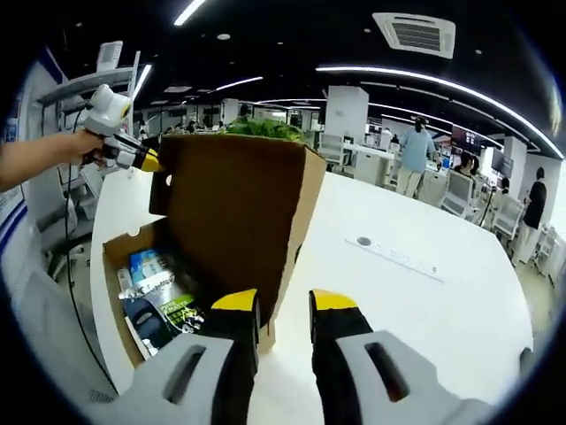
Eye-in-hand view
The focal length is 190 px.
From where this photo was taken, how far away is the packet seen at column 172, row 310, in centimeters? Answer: 17.3 centimeters
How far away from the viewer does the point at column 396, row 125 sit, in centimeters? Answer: 512.1 centimeters
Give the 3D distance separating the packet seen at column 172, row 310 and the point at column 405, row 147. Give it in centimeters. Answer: 280.0 centimeters
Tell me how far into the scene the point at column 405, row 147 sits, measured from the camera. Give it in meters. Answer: 2.075 meters
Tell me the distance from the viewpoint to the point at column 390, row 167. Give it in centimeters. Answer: 285.1 centimeters
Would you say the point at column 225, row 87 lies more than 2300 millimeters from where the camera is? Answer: yes
